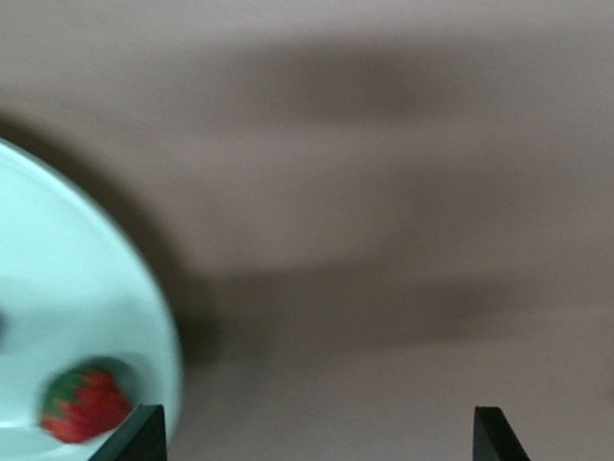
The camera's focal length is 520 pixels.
Q1. Say the move that gets the fingers lined up with the plate seen at [41, 282].
A1. Left: 4.7in and up: 1.3in

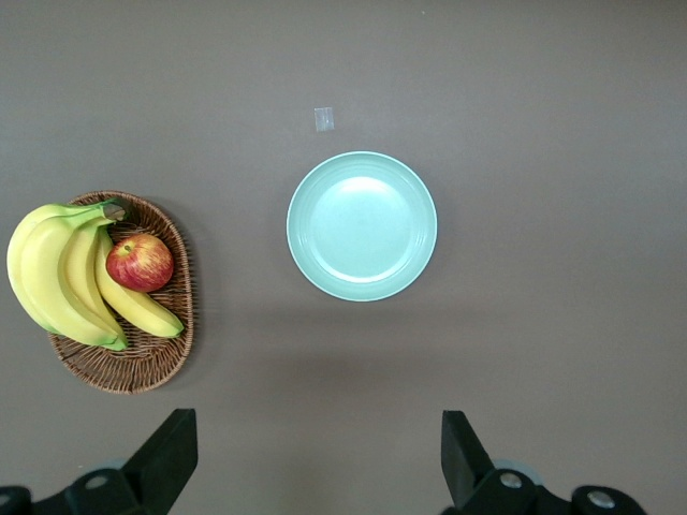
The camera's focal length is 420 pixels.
Q2. Say the move that gets the fingers lined up with the mint-green plate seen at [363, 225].
A2. Right: 1.3in and up: 3.0in

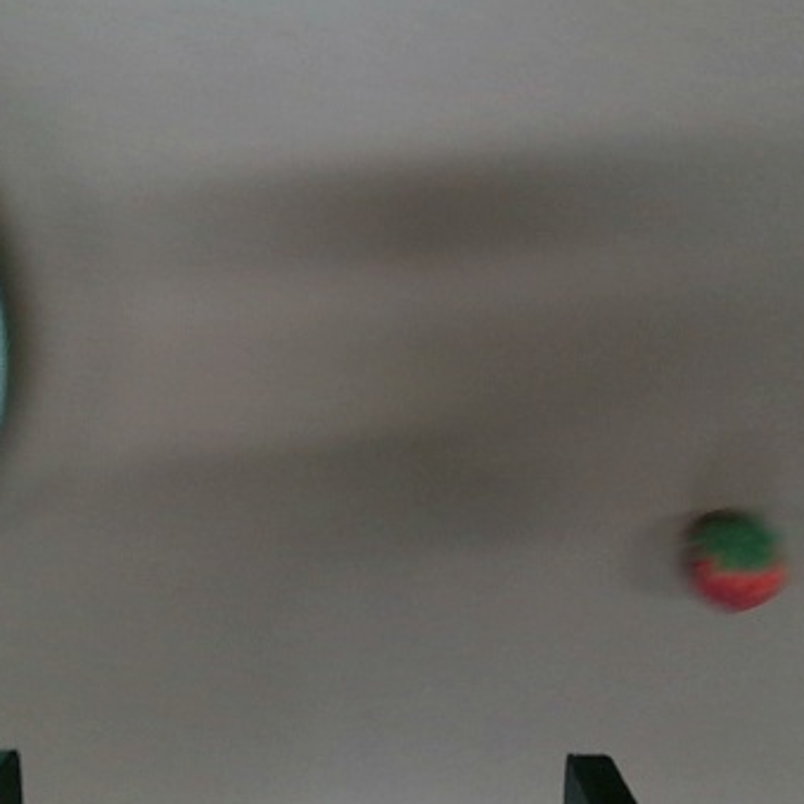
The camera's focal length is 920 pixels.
Q3. Say the move that gets the fingers lined up with the berry.
A3. Right: 5.5in and up: 0.1in

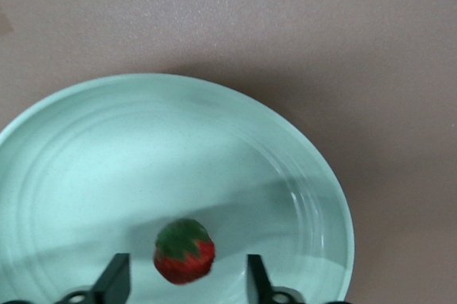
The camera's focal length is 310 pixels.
Q4. Say the move that gets the fingers lined up with the mint plate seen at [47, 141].
A4. Left: 2.7in and up: 2.7in

